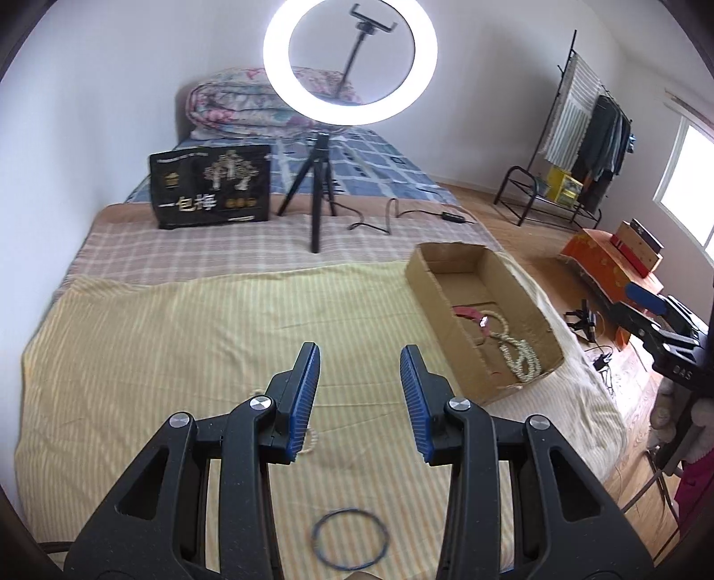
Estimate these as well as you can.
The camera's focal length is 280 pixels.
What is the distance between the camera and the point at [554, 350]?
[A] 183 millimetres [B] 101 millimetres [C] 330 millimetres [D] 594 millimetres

C

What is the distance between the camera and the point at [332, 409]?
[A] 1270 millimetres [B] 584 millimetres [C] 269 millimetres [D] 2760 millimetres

C

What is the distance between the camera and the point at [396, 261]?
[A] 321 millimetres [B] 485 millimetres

B

